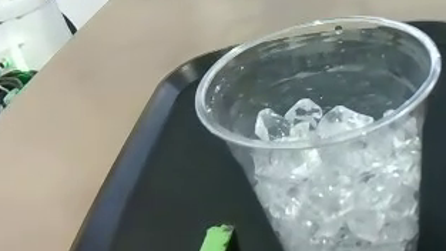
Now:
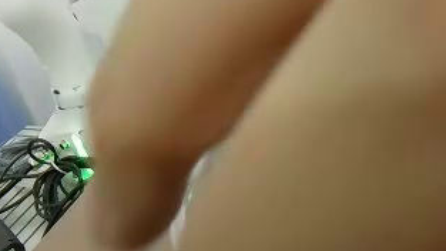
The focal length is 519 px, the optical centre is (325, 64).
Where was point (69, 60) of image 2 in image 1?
out of view
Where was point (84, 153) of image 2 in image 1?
[26, 67]
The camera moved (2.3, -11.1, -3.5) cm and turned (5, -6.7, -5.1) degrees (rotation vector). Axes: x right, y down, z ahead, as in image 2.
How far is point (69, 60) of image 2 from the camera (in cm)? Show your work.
Match in image 1: out of view, so can't triangulate
Estimated depth ≈ 73.7 cm
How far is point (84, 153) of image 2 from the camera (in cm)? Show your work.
Match in image 1: (26, 67)
Lens distortion: too large to triangulate
Estimated depth ≈ 76.8 cm
